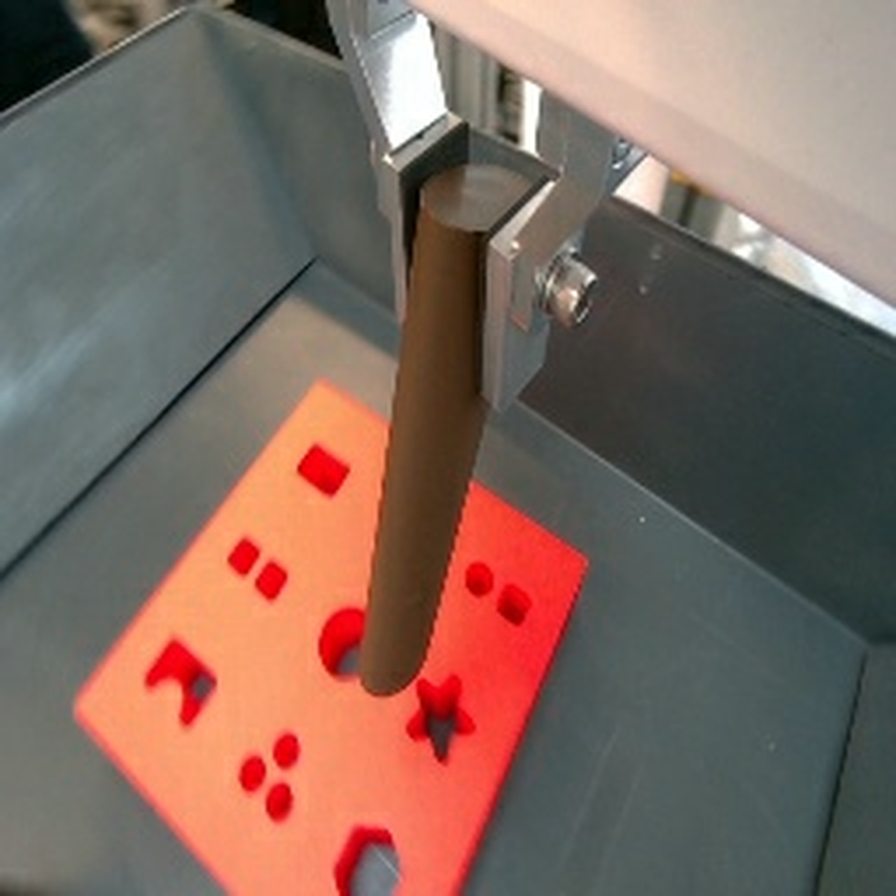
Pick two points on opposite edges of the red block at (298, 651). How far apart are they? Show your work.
Actual size ≈ 23.1 cm
Edges: (173, 567), (499, 786)
Size in the image = √((499 - 173)² + (786 - 567)²) = 393 px
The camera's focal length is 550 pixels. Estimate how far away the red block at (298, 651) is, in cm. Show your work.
Distance = focal length × actual size / size in the image = 550 × 23.1 / 393 = 32.3 cm
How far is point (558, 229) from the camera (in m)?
0.114
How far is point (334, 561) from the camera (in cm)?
35.9
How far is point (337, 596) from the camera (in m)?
0.348
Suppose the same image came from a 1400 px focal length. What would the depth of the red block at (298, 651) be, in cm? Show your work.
Distance = focal length × actual size / size in the image = 1400 × 23.1 / 393 = 82.3 cm
